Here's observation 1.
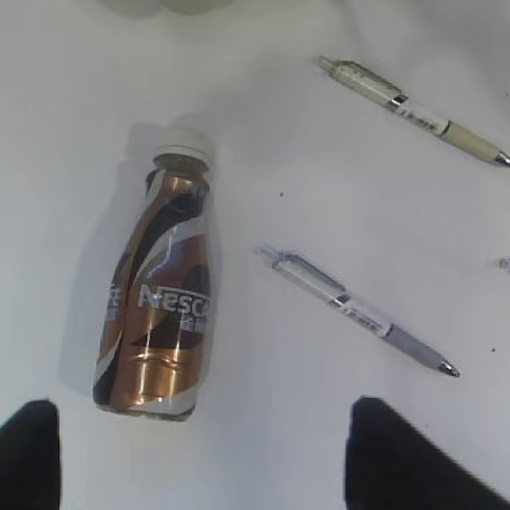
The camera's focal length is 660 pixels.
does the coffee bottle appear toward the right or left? left
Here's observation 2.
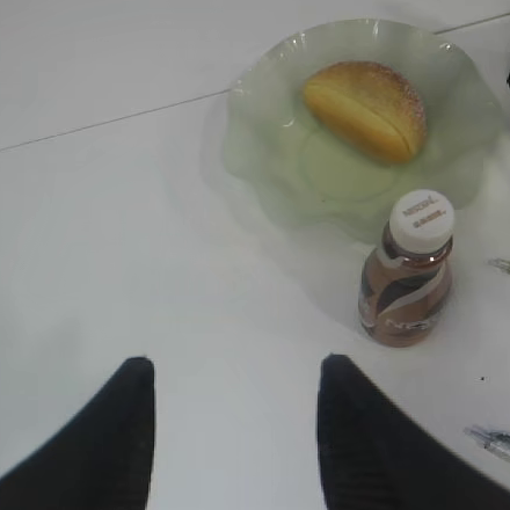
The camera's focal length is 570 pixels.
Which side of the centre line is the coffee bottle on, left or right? right
